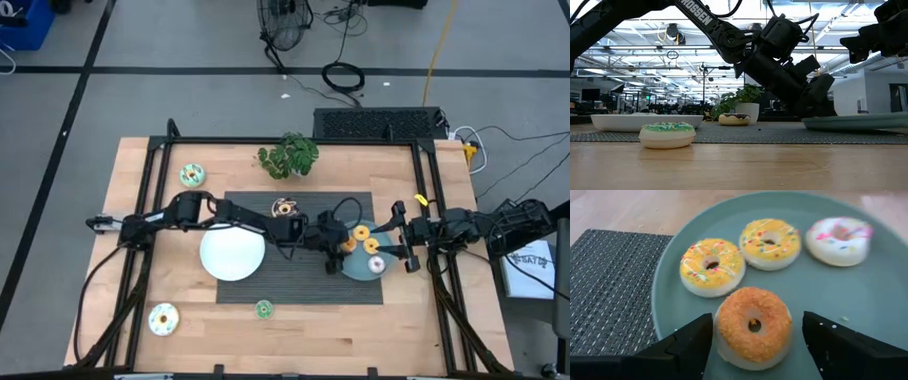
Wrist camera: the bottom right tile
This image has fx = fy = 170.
(1) Sighting down the gripper, is the pink-and-white donut at <839, 240> within 4 centimeters of that line?
Solution: no
(2) The pink-and-white donut at <839, 240> — how far ahead of the fingertips along the approach axis? No need to be exact.
Solution: 4 centimeters
(3) What is the current distance between the fingertips and the orange donut at <753, 324>? No need to be exact.
Solution: 1 centimeter
